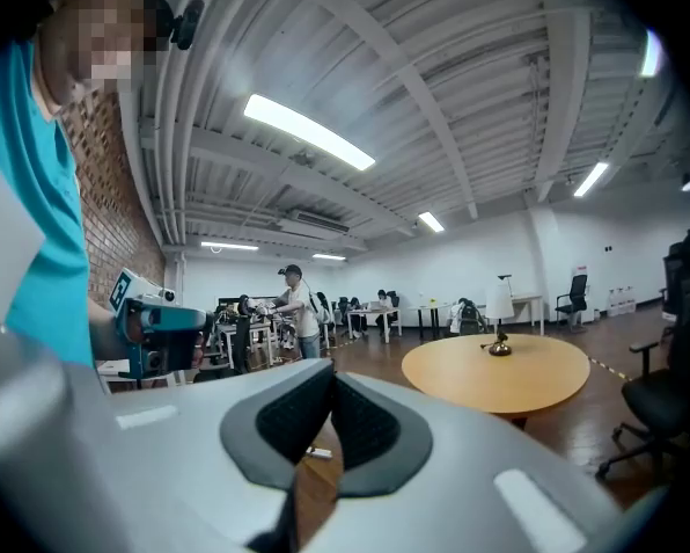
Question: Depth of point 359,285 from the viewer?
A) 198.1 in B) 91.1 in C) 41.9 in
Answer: A

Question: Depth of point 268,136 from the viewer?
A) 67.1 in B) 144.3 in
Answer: A

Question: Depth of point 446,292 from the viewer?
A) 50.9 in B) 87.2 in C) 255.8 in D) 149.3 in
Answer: D

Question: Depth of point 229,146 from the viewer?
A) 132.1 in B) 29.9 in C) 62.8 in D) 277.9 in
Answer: C

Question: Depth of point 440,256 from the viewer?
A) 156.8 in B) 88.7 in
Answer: A

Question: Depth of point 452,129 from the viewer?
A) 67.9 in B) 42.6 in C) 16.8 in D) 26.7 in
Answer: A

